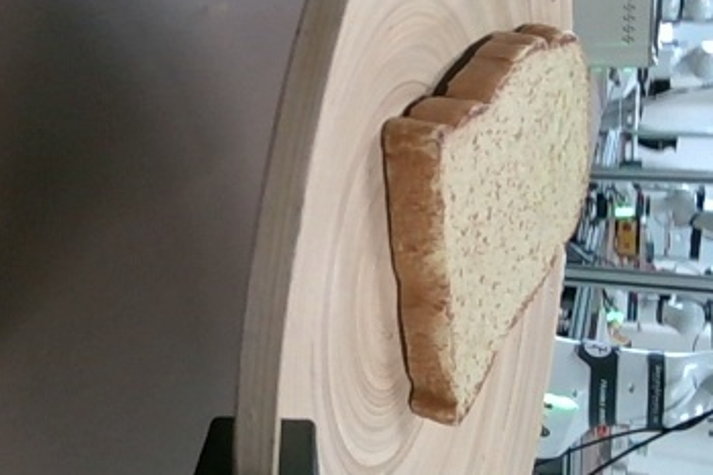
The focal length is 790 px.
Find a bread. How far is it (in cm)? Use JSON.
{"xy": [489, 157], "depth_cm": 26.6}
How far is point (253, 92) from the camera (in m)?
0.383
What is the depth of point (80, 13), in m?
0.266
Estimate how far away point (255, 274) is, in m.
0.126
